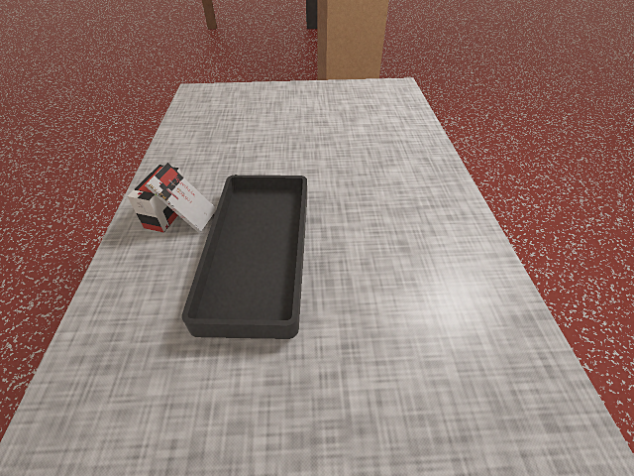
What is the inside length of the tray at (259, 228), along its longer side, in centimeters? 23.7
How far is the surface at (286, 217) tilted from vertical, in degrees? 90
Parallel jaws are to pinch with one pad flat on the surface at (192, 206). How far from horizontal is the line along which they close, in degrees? 39
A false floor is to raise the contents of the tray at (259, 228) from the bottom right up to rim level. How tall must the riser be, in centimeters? 2.3
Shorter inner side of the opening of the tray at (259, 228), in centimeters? 10.8
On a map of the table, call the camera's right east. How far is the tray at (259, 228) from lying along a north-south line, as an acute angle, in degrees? 2
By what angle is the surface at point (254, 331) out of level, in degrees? 90
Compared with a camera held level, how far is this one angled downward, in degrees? 47
